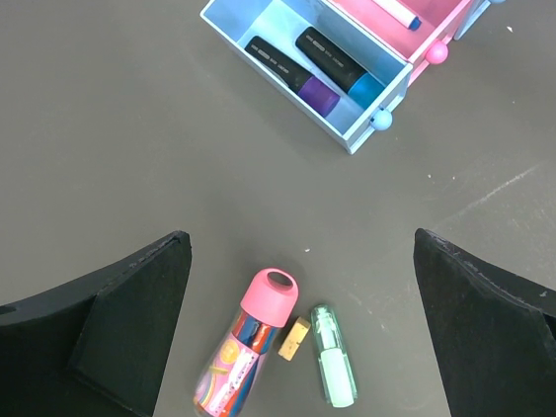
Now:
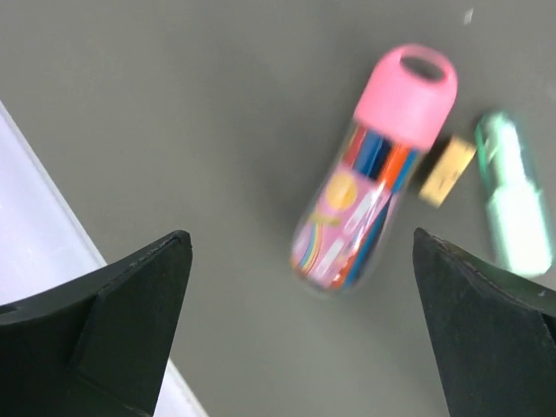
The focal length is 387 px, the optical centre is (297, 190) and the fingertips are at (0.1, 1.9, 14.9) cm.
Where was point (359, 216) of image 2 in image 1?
[239, 369]
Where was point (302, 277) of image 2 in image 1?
[201, 410]
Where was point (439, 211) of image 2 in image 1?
[291, 365]
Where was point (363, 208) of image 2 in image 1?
[242, 364]
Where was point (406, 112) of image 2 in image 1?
[269, 305]
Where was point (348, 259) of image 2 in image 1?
[231, 397]
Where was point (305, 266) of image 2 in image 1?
[204, 402]
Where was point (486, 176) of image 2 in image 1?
[317, 342]
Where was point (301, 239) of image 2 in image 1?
[202, 384]
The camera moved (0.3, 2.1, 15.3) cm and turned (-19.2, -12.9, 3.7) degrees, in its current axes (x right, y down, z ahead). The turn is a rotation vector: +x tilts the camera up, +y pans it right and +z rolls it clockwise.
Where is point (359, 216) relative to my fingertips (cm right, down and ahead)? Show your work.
In image 1: (239, 369)
Lens distortion: small
With the camera's turn undone = (239, 369) rotated by (19.2, 12.9, -3.7) degrees = (335, 228)
Parallax in x = 335 - 359 = -24 px
Pixels from centre = 335 - 297 = 38 px
Depth = (focal length · move right - pixels from centre · move ahead) / parallax = (387 · 0.3 - 38 · 15.3) / (-24) = (116.1 - 581.4) / (-24) = -465.3 / (-24) = 19.4 cm
Right of the camera = (x - centre x) · depth / focal length = (359 - 297) · 19.4 / 387 = 3.1 cm
Down from the camera = (y - centre y) · depth / focal length = (216 - 190) · 19.4 / 387 = 1.3 cm
From the fingertips = (right, down, depth) - fingertips = (3.1, 1.3, 19.4) - (0.1, 1.9, 14.9) = (3.0, -0.6, 4.5) cm
Between the fingers? no
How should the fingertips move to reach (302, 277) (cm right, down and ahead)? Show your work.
In image 1: (201, 410)
Lens distortion: small, but the parallax is too slight for a reliable depth
Depth ≈ 21.2 cm
Right of the camera = (x - centre x) · depth / focal length = (302 - 297) · 21.2 / 387 = 0.3 cm
Down from the camera = (y - centre y) · depth / focal length = (277 - 190) · 21.2 / 387 = 4.8 cm
From the fingertips = (right, down, depth) - fingertips = (0.3, 4.8, 21.2) - (0.1, 1.9, 14.9) = (0.2, 2.9, 6.3) cm
Between the fingers? no
